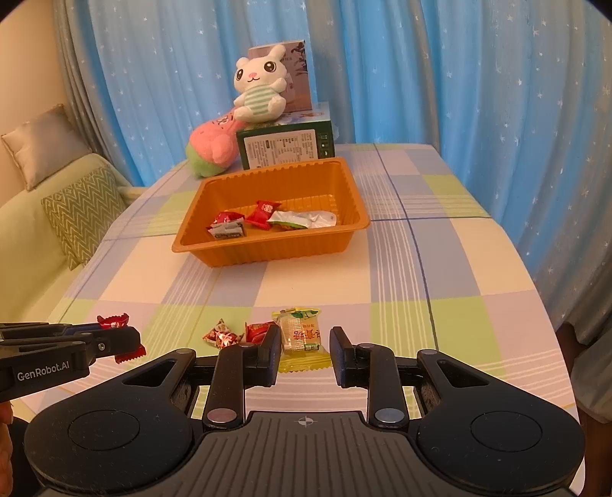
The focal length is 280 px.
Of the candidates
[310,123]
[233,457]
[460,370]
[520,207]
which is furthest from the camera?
[520,207]

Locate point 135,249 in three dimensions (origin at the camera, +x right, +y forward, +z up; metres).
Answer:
(-0.333, 0.492, 0.029)

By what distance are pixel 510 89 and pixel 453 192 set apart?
1.395 feet

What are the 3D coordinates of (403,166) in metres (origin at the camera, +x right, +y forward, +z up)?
(0.228, 0.612, 0.227)

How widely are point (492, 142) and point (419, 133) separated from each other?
0.771 ft

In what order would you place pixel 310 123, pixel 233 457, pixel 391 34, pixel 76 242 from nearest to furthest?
pixel 233 457, pixel 310 123, pixel 391 34, pixel 76 242

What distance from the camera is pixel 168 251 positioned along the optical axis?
473 mm

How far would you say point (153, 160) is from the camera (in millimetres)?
1238

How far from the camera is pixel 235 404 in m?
0.06

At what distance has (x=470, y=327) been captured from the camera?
0.939 ft

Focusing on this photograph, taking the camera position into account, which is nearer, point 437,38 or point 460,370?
point 460,370

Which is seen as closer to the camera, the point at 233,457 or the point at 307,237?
the point at 233,457

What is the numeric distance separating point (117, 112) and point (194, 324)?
1.37m

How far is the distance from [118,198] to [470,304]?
1.48 metres

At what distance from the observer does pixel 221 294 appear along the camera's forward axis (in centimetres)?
38.1

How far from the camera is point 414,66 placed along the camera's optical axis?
0.61 m

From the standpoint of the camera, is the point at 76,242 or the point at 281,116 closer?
the point at 281,116

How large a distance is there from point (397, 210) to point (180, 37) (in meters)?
0.98

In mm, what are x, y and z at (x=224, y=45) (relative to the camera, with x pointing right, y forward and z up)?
(-280, 741, 754)

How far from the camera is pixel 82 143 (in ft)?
3.68

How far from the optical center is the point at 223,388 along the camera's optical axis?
6.8cm

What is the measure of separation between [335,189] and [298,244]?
17.8cm

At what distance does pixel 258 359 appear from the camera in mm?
93
